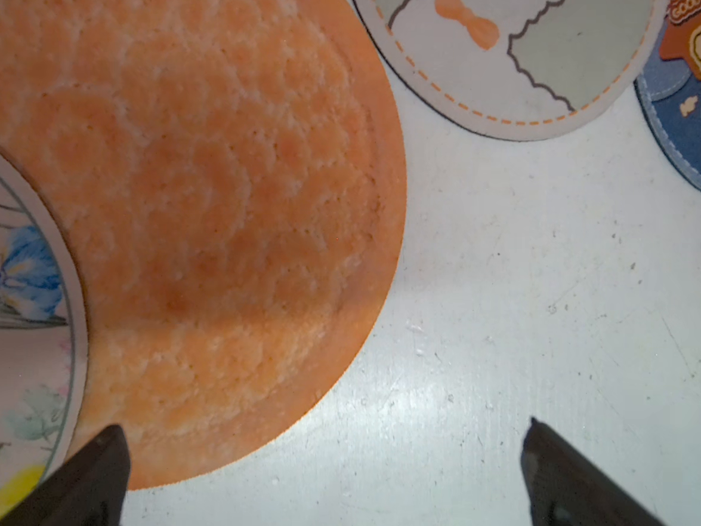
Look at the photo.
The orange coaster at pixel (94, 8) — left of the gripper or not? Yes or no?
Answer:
Yes
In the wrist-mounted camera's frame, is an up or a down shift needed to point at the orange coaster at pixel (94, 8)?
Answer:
up
